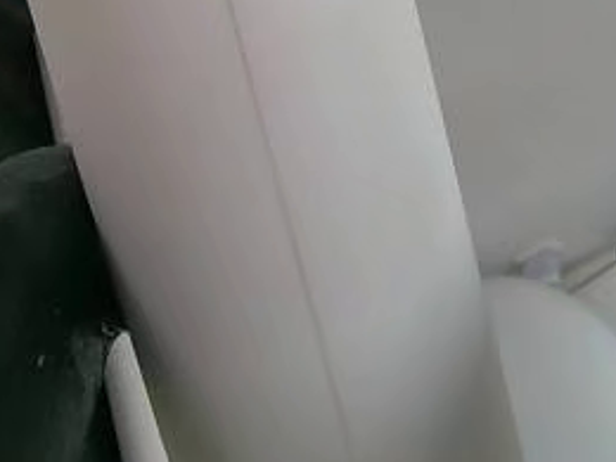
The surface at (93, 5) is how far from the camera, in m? 0.074
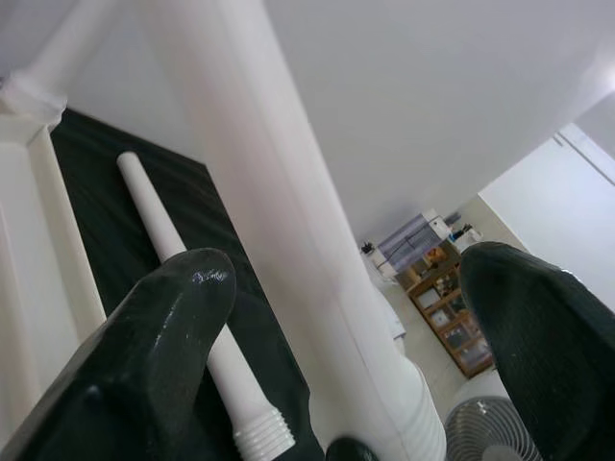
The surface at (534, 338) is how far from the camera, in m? 0.073
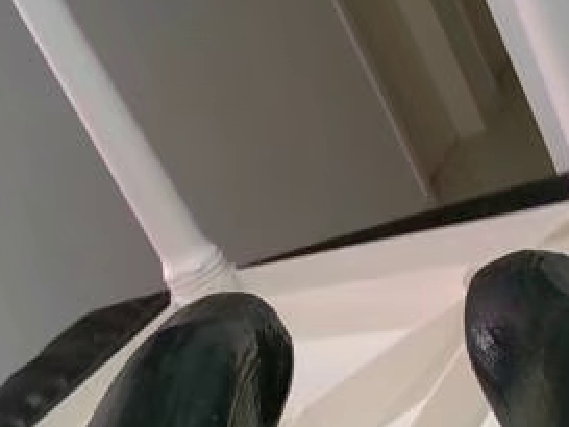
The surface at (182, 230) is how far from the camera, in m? 0.589
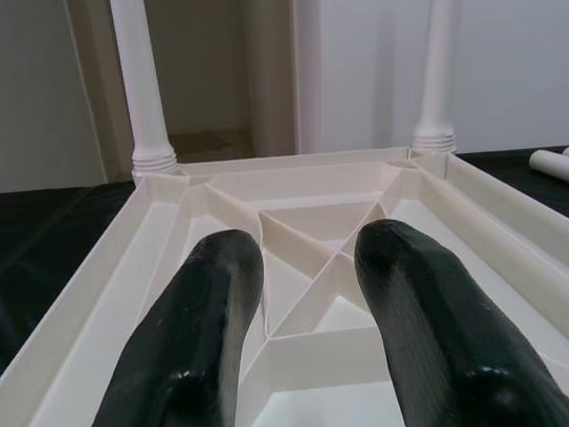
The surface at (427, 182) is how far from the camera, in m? 0.410
